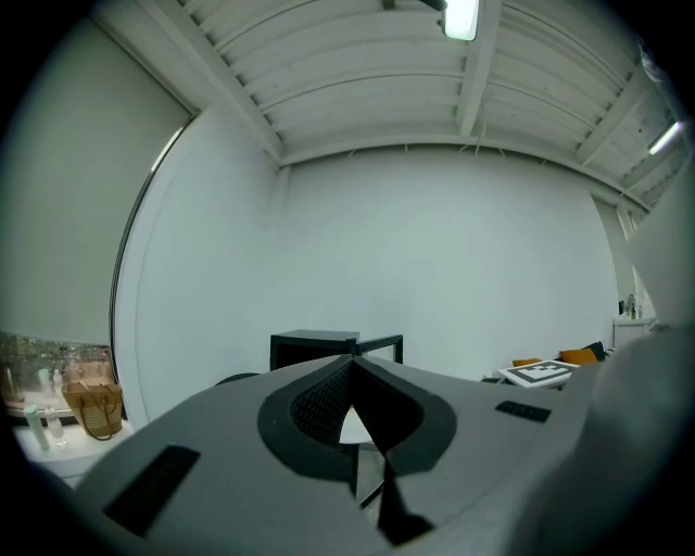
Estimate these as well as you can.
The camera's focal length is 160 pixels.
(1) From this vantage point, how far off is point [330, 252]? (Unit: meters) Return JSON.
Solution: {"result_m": 1.309}
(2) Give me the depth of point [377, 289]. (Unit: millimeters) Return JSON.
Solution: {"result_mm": 1181}
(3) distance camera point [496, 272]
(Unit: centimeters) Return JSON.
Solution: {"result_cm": 102.1}
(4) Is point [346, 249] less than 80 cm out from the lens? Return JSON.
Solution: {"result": false}
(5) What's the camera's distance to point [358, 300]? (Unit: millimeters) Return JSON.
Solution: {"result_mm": 1189}
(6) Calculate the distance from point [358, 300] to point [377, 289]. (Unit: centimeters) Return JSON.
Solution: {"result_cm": 15.7}
